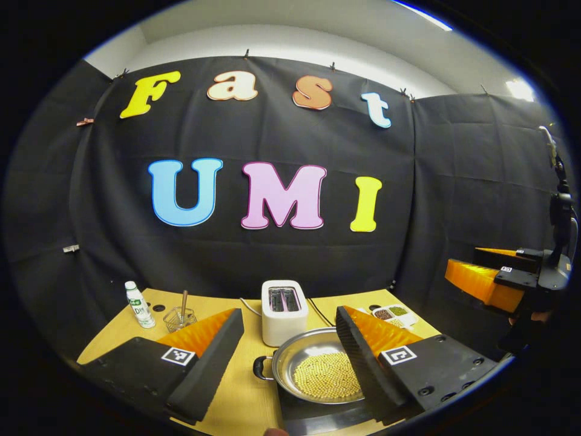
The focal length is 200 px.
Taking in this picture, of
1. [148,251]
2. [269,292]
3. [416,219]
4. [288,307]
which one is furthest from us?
[416,219]

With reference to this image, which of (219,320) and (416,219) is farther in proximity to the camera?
(416,219)

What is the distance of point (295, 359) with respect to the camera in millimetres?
348

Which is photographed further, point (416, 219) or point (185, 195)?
point (416, 219)

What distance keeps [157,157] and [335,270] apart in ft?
3.372

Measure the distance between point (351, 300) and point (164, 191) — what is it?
3.087ft

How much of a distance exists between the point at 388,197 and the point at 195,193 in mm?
931

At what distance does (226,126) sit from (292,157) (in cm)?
32.9

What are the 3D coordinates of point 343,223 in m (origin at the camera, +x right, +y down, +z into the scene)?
(0.249, 0.027, 0.886)

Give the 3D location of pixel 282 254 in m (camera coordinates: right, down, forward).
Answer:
(-0.036, 0.185, 0.844)

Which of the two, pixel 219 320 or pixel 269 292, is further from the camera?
pixel 269 292

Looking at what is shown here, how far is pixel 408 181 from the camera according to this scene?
37.14 inches

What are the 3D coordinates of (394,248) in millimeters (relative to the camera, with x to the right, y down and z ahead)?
(587, 193, 971)

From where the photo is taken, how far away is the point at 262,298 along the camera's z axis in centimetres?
50.5

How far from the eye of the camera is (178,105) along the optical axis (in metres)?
0.638

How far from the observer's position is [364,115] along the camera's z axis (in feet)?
2.768

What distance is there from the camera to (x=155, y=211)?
27.18 inches

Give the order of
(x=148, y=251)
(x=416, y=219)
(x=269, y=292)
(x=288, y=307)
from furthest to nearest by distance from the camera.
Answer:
1. (x=416, y=219)
2. (x=148, y=251)
3. (x=269, y=292)
4. (x=288, y=307)

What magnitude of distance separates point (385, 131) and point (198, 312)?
132.6 centimetres

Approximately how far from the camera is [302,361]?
0.348 meters

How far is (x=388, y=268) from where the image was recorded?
97.9cm

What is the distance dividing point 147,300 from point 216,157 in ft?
2.494

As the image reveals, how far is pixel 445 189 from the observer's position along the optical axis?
0.791 metres
